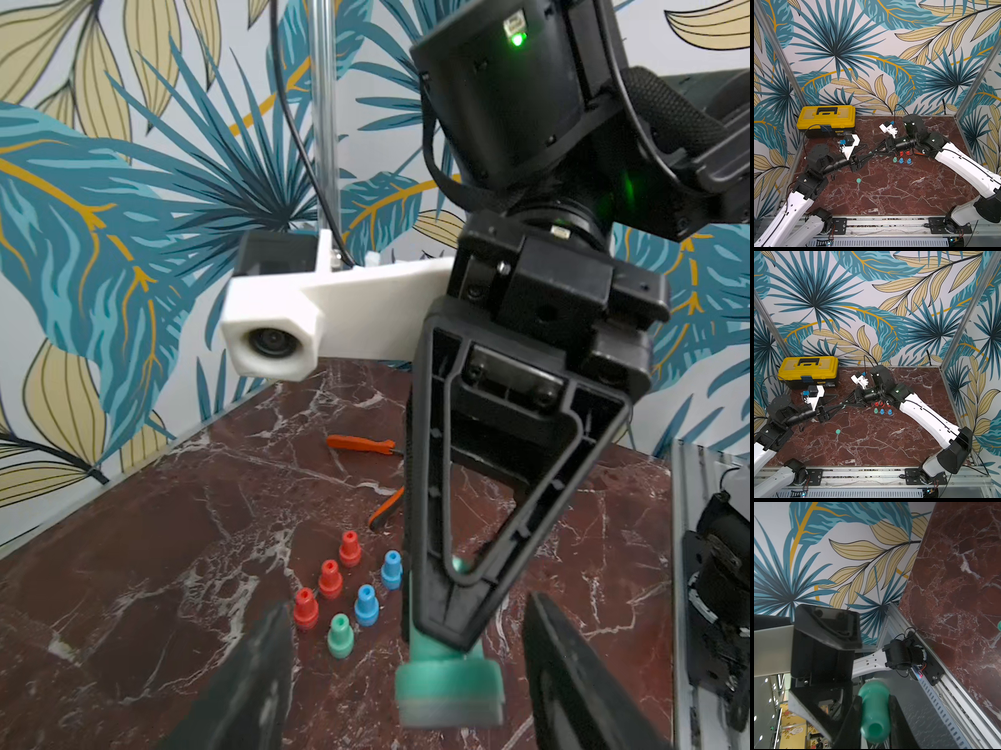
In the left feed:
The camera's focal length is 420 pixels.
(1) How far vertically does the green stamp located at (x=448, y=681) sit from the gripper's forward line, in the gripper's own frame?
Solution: 0.5 inches down in the wrist view.
